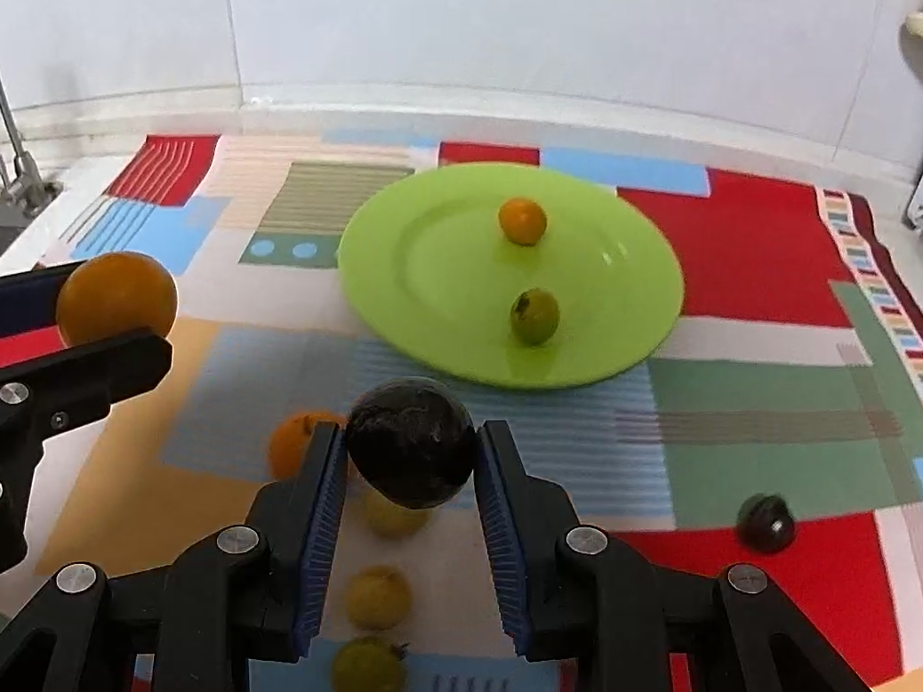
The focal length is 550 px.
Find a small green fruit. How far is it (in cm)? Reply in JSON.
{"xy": [533, 315], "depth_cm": 28.3}
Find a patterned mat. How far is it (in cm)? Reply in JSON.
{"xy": [757, 462], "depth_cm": 23.6}
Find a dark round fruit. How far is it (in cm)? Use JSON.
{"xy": [410, 444], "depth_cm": 10.6}
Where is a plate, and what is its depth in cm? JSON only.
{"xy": [429, 283], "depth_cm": 33.7}
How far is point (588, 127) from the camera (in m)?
0.434
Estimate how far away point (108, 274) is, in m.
0.127
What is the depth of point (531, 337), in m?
0.286
